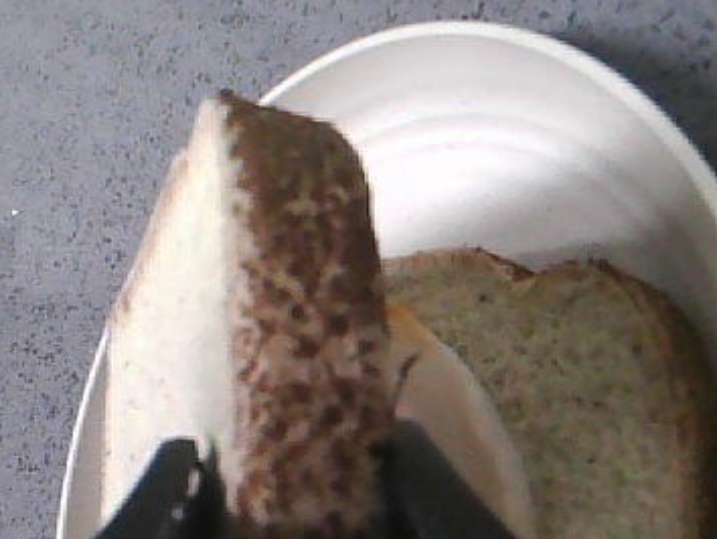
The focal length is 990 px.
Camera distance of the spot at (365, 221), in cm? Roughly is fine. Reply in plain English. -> From where the picture was taken, the spot at (365, 221) is about 10 cm away.
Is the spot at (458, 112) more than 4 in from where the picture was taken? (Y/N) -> Y
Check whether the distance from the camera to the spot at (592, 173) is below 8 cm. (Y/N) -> N
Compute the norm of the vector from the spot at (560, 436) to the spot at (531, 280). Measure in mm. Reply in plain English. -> The spot at (531, 280) lies at a distance from the spot at (560, 436) of about 28 mm.
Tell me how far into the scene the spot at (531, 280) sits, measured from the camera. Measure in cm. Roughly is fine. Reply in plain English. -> From the viewpoint of this photo, the spot at (531, 280) is 17 cm away.
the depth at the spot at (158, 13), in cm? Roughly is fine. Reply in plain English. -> In camera coordinates, the spot at (158, 13) has a depth of 34 cm.
